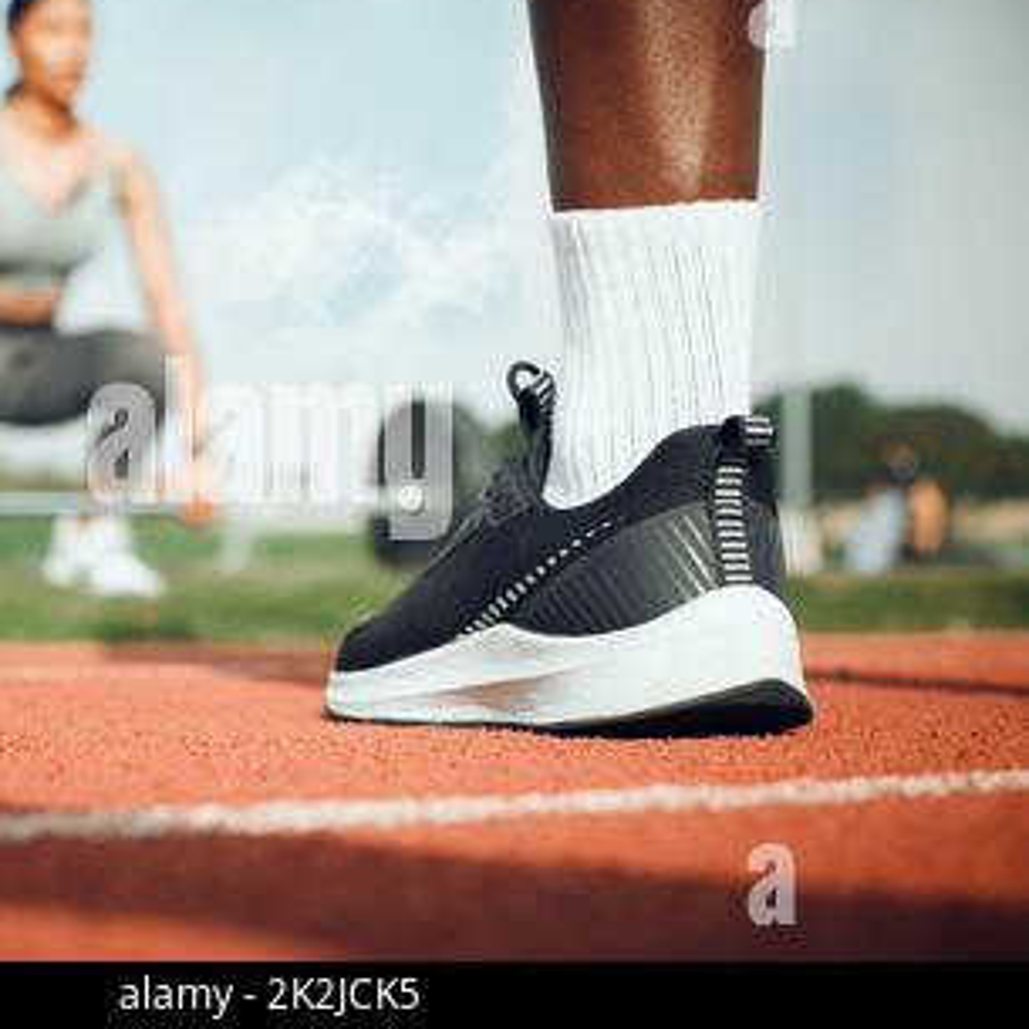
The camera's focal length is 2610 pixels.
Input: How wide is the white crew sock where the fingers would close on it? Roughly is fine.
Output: about 0.1 metres
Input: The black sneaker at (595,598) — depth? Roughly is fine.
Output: about 1.3 metres
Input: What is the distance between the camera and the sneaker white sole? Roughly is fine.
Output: about 1.3 metres
